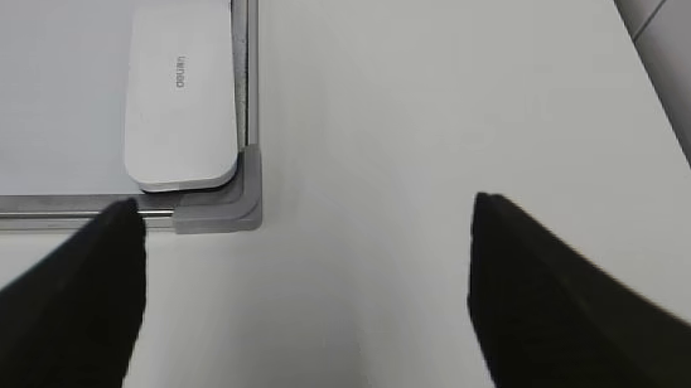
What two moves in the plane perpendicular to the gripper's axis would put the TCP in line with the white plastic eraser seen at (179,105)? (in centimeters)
left by 6.9 centimeters; down by 7.1 centimeters
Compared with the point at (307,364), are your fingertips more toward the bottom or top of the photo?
top
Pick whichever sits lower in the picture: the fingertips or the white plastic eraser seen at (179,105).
the fingertips
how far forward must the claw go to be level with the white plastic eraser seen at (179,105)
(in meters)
roughly 0.228 meters
